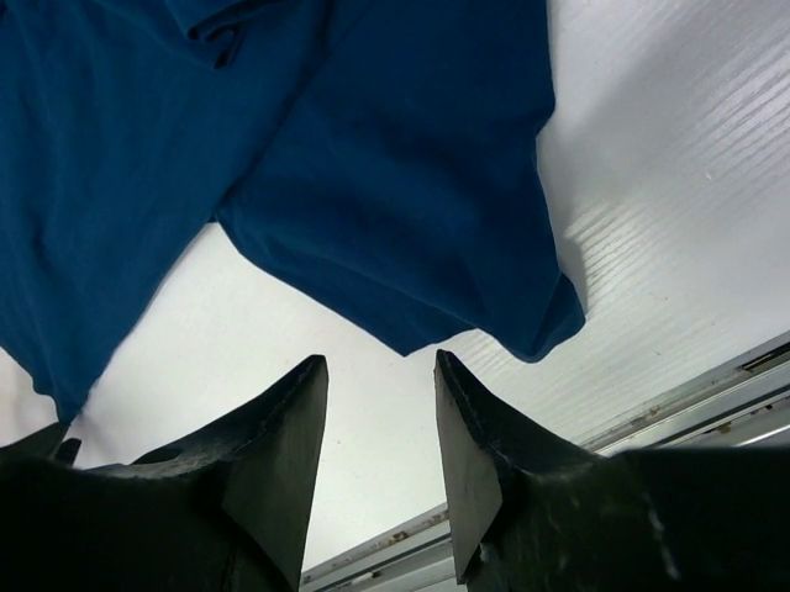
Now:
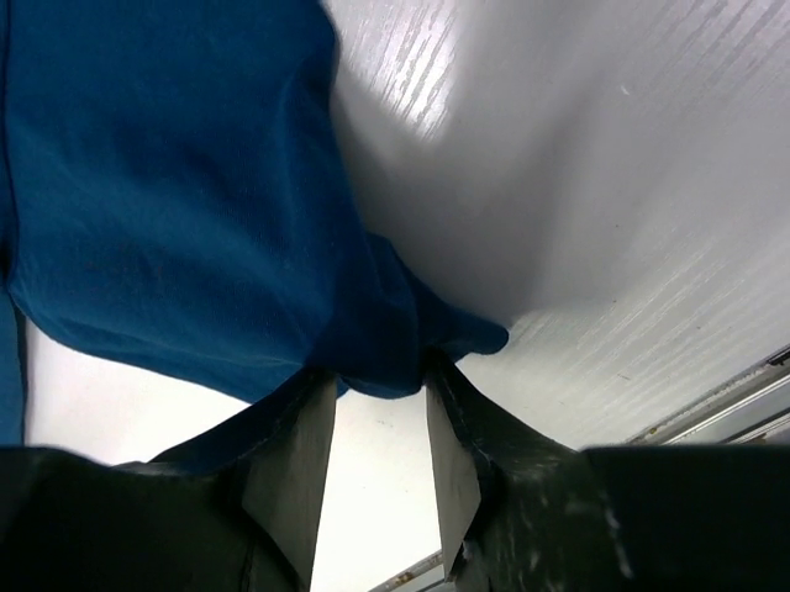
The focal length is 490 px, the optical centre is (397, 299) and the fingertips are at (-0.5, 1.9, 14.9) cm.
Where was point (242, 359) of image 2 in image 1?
[418, 295]
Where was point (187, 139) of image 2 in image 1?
[435, 140]
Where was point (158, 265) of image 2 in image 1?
[372, 215]
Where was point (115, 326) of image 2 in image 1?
[320, 251]
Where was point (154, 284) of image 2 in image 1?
[367, 227]
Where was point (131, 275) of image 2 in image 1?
[348, 217]
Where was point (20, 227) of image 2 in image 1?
[255, 169]
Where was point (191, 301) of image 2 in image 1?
[395, 244]
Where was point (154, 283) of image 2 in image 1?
[367, 226]
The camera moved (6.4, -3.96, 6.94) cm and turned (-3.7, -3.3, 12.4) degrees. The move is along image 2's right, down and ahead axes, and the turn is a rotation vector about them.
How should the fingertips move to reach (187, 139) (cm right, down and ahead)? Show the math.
Same point in image 1: (435, 140)
Lens distortion: small
Corrected for the turn = (435, 140) rotated by (3.7, 3.3, -12.4) degrees = (425, 96)
Shift in x = 425 - 187 = 238 px
Pixels from centre = 425 - 397 = 28 px
Depth = (focal length * move right - pixels from centre * move ahead) / shift = (490 * 6.4 - 28 * 6.94) / 238 = (3136 - 194.32) / 238 = 2941.68 / 238 = 12.4 cm
Right of the camera = (x - centre x) * depth / focal length = (187 - 397) * 12.4 / 490 = -5.3 cm
Down from the camera = (y - centre y) * depth / focal length = (139 - 299) * 12.4 / 490 = -4.0 cm
From the fingertips = (right, down, depth) - fingertips = (-5.3, -4.0, 12.4) - (-0.5, 1.9, 14.9) = (-4.8, -5.9, -2.5) cm
Is that point where the fingertips would close? no
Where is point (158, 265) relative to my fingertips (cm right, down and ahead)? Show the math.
Same point in image 1: (372, 215)
Lens distortion: small
Corrected for the turn = (372, 215) rotated by (3.7, 3.3, -12.4) degrees = (379, 187)
Shift in x = 379 - 158 = 221 px
Pixels from centre = 379 - 397 = -18 px
Depth = (focal length * move right - pixels from centre * move ahead) / shift = (490 * 6.4 - (-18) * 6.94) / 221 = (3136 - (-124.92)) / 221 = 3260.92 / 221 = 14.8 cm
Right of the camera = (x - centre x) * depth / focal length = (158 - 397) * 14.8 / 490 = -7.2 cm
Down from the camera = (y - centre y) * depth / focal length = (265 - 299) * 14.8 / 490 = -1.0 cm
From the fingertips = (right, down, depth) - fingertips = (-7.2, -1.0, 14.8) - (-0.5, 1.9, 14.9) = (-6.7, -2.9, -0.1) cm
Is that point where the fingertips would close? no
